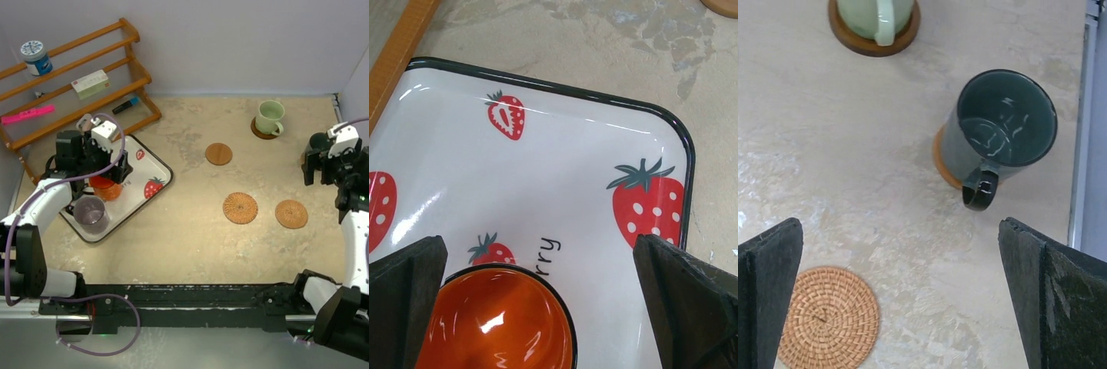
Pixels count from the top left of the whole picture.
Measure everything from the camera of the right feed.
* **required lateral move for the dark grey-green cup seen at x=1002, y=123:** Right.
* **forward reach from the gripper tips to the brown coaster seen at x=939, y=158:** 17 cm.
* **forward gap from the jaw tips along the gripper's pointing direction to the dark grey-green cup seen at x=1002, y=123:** 20 cm.
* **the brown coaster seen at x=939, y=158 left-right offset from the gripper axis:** 4 cm to the right.
